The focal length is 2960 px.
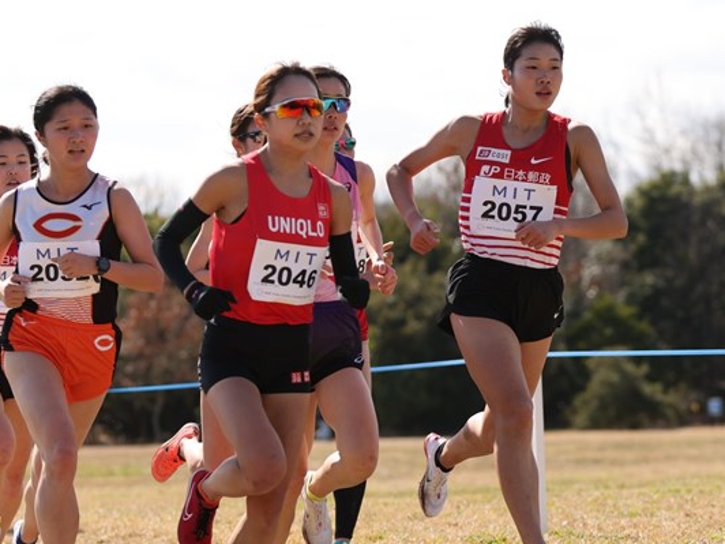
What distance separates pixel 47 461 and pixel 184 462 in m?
3.25

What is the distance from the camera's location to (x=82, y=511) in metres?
27.0

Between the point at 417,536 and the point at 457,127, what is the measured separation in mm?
4903

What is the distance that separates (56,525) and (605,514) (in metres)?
7.51

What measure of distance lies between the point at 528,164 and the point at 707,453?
45437 millimetres

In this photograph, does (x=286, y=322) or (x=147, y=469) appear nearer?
(x=286, y=322)

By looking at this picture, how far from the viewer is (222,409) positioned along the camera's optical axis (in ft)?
40.5

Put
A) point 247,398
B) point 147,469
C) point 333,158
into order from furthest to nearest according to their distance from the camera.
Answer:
point 147,469 > point 333,158 > point 247,398

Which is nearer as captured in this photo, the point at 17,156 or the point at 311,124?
the point at 311,124

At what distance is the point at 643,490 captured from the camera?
2632 centimetres

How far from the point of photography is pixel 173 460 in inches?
661

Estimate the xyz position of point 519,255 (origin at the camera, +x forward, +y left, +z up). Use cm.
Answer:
(1430, -76, 8)

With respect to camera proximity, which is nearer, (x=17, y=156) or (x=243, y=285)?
(x=243, y=285)

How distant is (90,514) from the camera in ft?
84.8

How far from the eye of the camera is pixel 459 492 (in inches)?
1255

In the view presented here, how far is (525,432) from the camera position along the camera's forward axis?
13911 millimetres

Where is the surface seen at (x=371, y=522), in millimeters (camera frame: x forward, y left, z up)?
(20999, -63, -1782)

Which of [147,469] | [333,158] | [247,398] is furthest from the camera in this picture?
[147,469]

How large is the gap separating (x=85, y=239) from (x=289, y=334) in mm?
1496

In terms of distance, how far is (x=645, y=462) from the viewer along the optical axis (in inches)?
2119

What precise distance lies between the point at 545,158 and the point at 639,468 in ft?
115

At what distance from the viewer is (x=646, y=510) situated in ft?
67.9

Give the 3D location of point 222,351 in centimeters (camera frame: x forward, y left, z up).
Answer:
(1256, 59, -34)
